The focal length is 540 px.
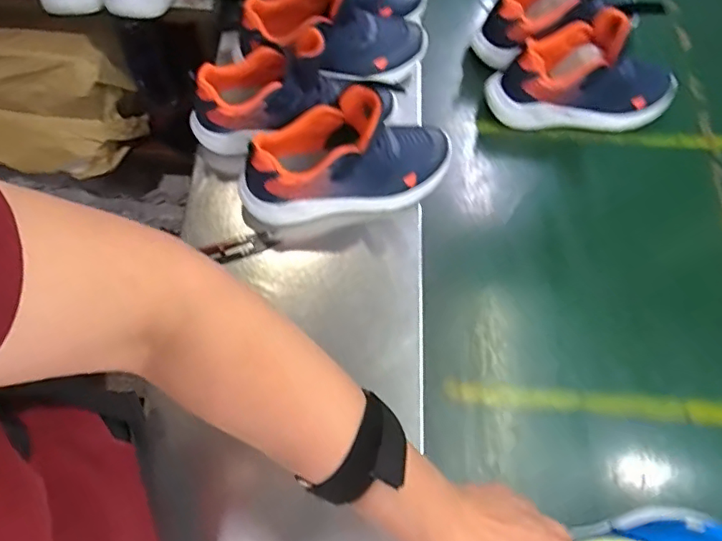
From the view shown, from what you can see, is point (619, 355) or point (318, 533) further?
point (619, 355)

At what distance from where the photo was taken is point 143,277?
23.3cm

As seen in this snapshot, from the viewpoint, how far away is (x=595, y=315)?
0.632 metres

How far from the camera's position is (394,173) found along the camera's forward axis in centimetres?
58.7

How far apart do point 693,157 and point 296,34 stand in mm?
527

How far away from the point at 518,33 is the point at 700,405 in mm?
482

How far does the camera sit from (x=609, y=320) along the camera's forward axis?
0.632 meters

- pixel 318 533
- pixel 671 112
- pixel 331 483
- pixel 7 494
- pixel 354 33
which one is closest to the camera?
pixel 7 494

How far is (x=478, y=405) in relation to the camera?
0.558 m

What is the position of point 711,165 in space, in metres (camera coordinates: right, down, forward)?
(0.443, -0.133, 0.723)

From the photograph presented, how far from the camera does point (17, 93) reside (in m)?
0.817

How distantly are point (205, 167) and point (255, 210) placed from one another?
10.2 centimetres

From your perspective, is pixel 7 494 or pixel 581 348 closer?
pixel 7 494

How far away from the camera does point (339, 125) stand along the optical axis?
0.572 meters

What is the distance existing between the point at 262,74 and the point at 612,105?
1.435 feet

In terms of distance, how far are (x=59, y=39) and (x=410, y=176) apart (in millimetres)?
605

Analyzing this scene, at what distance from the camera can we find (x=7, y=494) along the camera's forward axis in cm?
22.1

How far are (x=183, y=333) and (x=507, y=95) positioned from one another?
0.574 m

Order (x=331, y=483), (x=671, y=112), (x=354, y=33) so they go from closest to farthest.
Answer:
1. (x=331, y=483)
2. (x=354, y=33)
3. (x=671, y=112)

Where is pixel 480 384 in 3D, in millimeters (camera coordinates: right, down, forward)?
(123, 118, 569)

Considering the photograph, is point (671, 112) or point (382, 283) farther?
point (671, 112)

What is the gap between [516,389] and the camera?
0.572 metres

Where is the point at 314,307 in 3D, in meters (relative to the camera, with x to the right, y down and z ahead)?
(-0.050, 0.039, 0.563)
